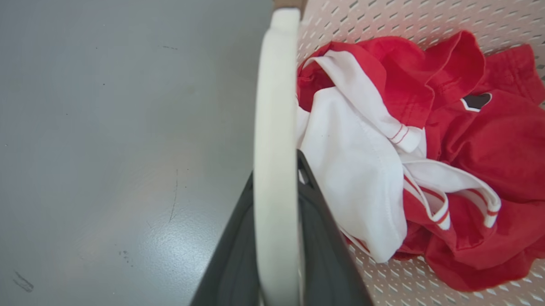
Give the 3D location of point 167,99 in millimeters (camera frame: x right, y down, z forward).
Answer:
(-93, -47, 193)

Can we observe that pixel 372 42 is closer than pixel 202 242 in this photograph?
Yes

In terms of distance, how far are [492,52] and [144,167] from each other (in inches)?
12.32

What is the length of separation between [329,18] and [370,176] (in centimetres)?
9.4

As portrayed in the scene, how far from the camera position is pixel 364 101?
127 millimetres

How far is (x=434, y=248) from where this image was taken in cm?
15.7

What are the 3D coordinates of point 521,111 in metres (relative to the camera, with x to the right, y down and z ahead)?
(0.198, -0.033, 0.164)

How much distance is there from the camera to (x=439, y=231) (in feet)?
0.447

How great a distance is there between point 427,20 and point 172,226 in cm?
26.3

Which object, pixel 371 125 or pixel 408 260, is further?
pixel 408 260

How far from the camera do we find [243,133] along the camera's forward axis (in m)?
0.211

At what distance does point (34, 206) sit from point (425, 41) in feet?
1.309

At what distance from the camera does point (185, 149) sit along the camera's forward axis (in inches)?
8.04

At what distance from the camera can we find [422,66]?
0.493 feet

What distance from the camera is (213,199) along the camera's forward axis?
0.696 feet

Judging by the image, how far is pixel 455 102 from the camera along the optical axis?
159mm

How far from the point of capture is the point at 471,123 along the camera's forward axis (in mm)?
173

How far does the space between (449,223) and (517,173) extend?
8.9cm

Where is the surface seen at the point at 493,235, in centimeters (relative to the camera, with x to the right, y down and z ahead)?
(14.8, 5.6, 14.2)

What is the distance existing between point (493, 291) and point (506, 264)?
0.88 inches

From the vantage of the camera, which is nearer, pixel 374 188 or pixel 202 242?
pixel 374 188
